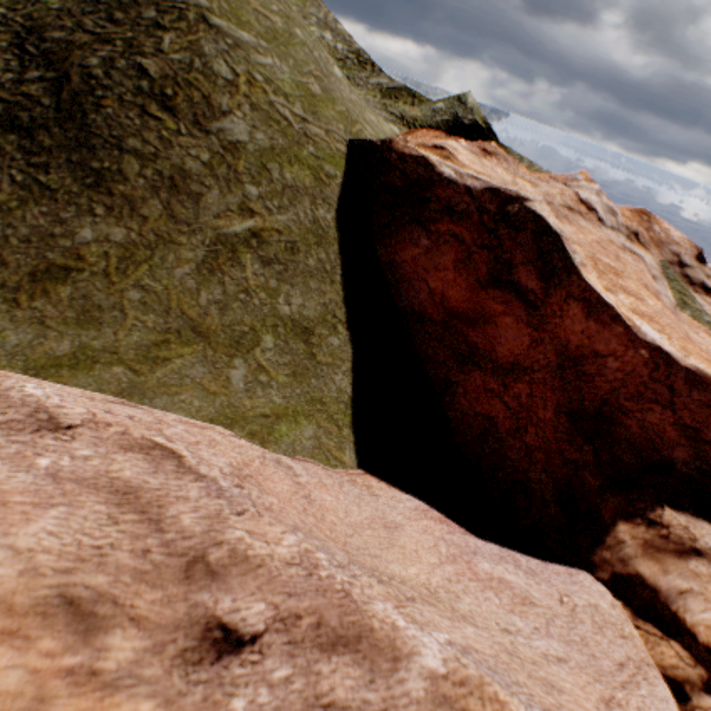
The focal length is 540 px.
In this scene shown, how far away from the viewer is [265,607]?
11.4 metres

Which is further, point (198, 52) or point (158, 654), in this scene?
point (198, 52)

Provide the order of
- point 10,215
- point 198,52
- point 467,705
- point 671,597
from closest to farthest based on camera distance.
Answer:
1. point 467,705
2. point 671,597
3. point 10,215
4. point 198,52

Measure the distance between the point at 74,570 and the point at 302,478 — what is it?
7.14 m

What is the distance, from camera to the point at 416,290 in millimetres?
23328

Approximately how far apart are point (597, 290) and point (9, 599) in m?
19.5

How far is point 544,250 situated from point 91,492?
17137 mm

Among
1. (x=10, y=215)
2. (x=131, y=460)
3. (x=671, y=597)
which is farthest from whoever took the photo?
(x=10, y=215)

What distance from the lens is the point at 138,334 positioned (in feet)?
60.3

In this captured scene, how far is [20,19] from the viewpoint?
2573cm

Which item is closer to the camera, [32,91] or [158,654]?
[158,654]

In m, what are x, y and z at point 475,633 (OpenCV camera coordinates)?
(2.90, 6.68, 12.21)

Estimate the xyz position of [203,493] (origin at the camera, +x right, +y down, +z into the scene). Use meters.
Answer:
(-3.64, 3.45, 13.63)

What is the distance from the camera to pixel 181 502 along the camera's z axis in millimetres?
13217

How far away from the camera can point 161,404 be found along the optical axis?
17.3 metres

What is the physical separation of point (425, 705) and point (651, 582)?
11665 millimetres

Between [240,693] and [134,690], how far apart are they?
1.89m

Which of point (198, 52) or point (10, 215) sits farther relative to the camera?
point (198, 52)

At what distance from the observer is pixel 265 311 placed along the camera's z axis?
67.9 ft

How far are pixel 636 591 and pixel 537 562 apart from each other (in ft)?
12.3

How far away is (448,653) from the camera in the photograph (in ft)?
35.2

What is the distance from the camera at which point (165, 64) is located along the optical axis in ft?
76.6

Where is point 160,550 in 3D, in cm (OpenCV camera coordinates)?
(-419, 431, 1215)
